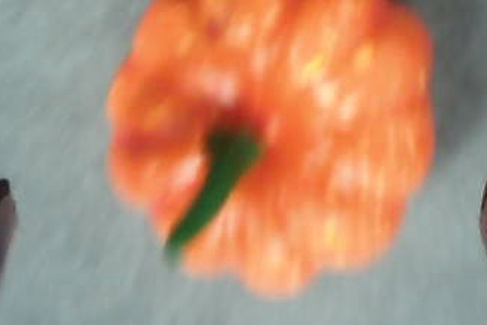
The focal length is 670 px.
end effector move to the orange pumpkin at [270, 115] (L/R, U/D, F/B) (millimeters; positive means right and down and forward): 5, -8, 22
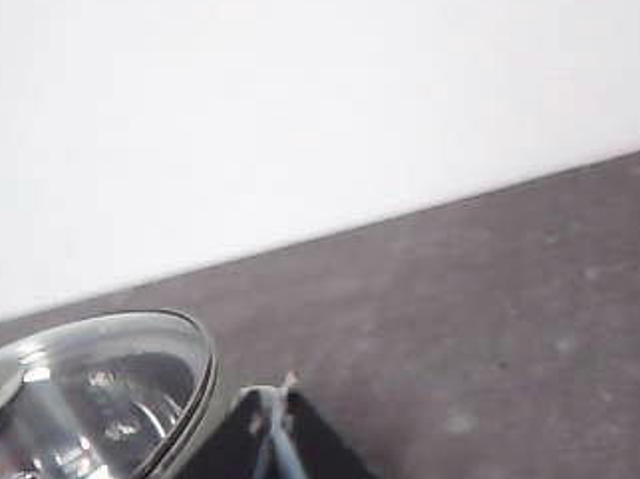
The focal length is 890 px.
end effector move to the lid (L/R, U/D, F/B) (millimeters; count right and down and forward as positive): -125, 174, 239
